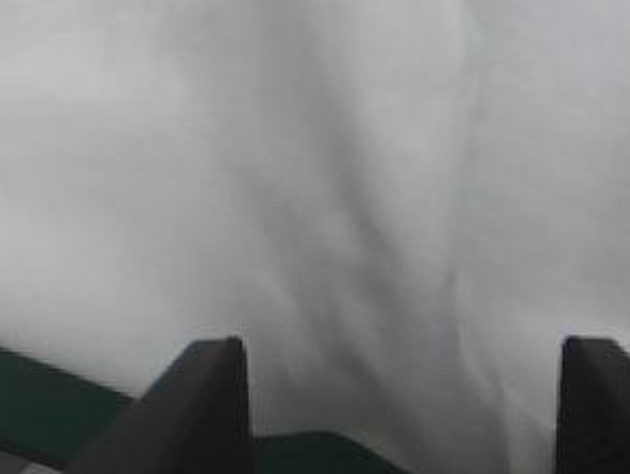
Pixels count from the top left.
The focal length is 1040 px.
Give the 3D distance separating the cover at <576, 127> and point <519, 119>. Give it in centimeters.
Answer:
Around 0.7 centimeters.
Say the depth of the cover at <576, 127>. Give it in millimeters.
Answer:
Around 133 millimeters.
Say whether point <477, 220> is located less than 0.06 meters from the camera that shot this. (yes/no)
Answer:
No.
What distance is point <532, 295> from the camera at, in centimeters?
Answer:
Around 14.4 centimeters.
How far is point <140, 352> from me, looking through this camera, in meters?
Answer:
Around 0.164 meters.
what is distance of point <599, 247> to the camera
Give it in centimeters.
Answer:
Around 13.9 centimeters.
